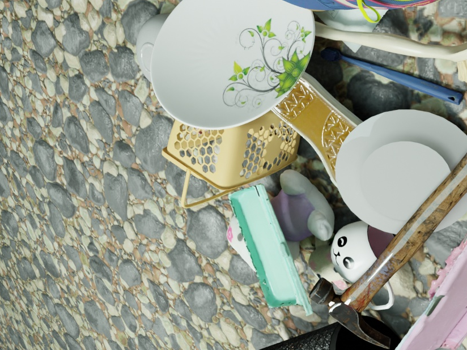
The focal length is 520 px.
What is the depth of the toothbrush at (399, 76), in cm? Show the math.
Opposite edges: (320, 51), (462, 100)
Physical span across the line of sight: about 18.7 cm
Span in the image = sqrt((462 - 320)^2 + (100 - 51)^2) = 150 px
Depth = focal length * physical span / span in the image = 520 * 18.7 / 150 = 64.8 cm
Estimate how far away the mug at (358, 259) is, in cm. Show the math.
Opposite edges: (370, 226), (371, 309)
Physical span across the line of sight: about 11.4 cm
Span in the image = sqrt((371 - 370)^2 + (309 - 226)^2) = 83 px
Depth = focal length * physical span / span in the image = 520 * 11.4 / 83 = 71.4 cm
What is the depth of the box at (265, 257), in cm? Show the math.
Opposite edges: (257, 185), (307, 315)
Physical span across the line of sight: about 20.1 cm
Span in the image = sqrt((307 - 257)^2 + (315 - 185)^2) = 139 px
Depth = focal length * physical span / span in the image = 520 * 20.1 / 139 = 75.2 cm
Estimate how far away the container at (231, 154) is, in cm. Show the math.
Opposite edges: (176, 166), (288, 125)
Physical span across the line of sight: about 17.3 cm
Span in the image = sqrt((288 - 176)^2 + (166 - 125)^2) = 119 px
Depth = focal length * physical span / span in the image = 520 * 17.3 / 119 = 75.6 cm
